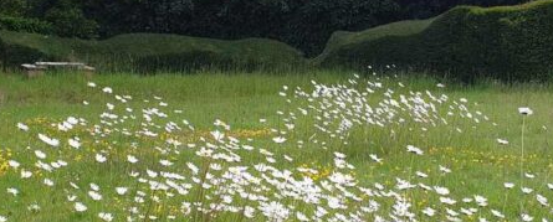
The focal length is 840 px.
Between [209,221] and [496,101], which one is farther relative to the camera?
[496,101]

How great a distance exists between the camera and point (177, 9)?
833 inches

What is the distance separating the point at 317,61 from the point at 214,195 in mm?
13554

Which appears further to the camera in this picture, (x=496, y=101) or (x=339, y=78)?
(x=339, y=78)

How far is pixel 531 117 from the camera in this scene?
1150cm

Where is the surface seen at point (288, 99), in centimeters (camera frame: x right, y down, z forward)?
(19, -18, 1329)

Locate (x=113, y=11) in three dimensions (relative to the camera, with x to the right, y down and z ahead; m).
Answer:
(-4.17, -2.54, 21.62)

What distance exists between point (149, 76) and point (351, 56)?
173 inches

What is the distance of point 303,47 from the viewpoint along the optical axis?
865 inches

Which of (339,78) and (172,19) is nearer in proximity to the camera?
(339,78)

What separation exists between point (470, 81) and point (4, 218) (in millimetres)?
13773

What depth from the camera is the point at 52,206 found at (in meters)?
5.71

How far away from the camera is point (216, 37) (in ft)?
72.9

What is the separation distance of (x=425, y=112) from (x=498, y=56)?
6.93 m

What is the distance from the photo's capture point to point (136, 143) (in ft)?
27.6

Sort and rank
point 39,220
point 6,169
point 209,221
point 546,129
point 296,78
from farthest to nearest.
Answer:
point 296,78 → point 546,129 → point 6,169 → point 39,220 → point 209,221

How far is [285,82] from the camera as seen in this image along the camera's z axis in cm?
1570

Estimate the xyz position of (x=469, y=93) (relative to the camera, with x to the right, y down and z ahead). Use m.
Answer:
(3.42, -0.31, 15.03)

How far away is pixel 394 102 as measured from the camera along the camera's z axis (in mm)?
10076

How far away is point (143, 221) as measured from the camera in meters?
4.47

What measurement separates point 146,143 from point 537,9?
35.2ft

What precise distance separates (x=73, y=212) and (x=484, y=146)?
4.86m

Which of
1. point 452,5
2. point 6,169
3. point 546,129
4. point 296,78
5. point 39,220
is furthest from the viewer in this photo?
point 452,5
